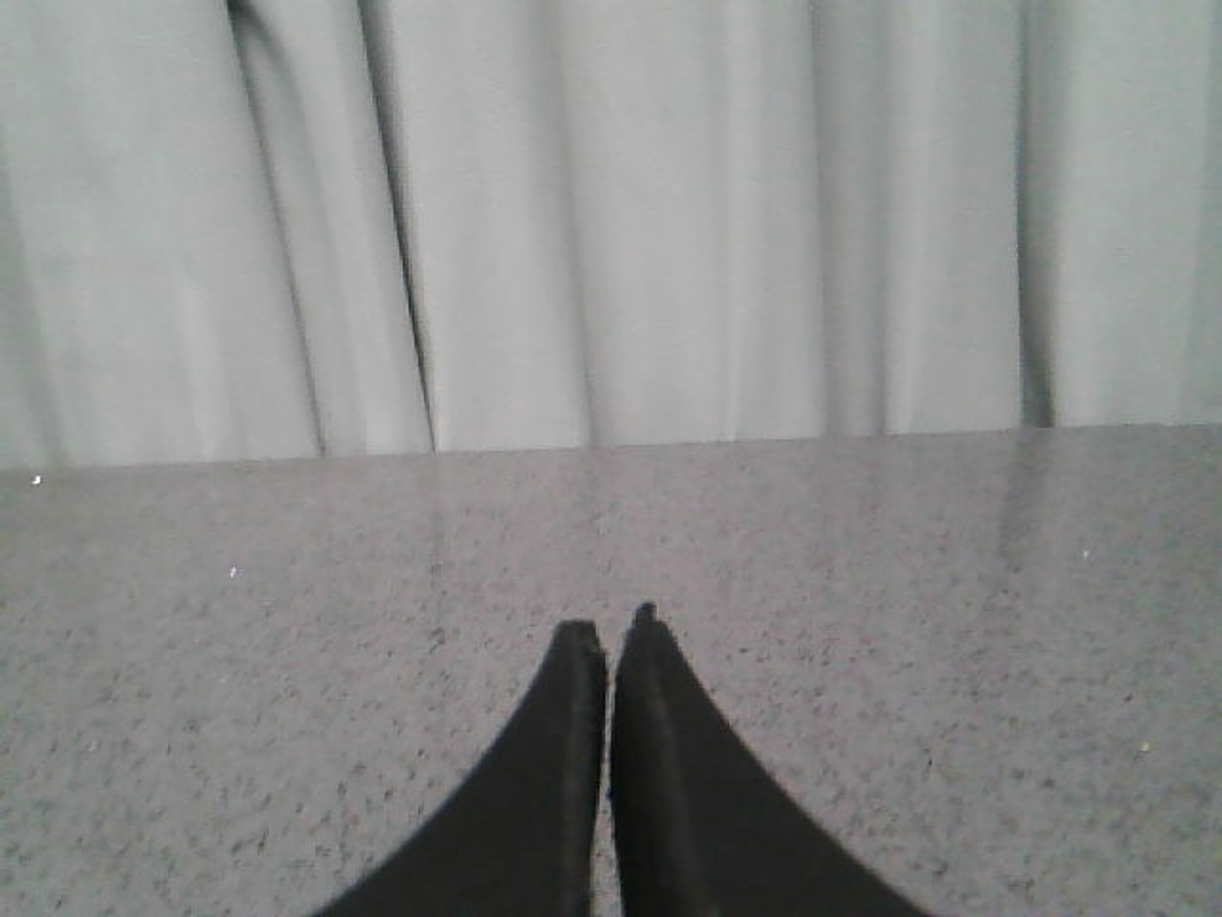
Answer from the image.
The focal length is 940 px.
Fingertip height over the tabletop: 12.9 cm
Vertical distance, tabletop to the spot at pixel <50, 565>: 0.0 cm
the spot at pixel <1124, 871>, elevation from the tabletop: 0.0 cm
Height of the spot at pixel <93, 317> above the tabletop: 9.6 cm
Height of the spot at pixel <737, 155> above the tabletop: 18.4 cm
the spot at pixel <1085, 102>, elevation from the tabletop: 20.8 cm
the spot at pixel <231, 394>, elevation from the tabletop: 4.5 cm
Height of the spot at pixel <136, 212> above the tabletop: 15.9 cm
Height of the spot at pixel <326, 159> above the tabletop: 18.7 cm
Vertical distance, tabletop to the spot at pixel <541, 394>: 3.8 cm
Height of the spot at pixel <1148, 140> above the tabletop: 18.4 cm
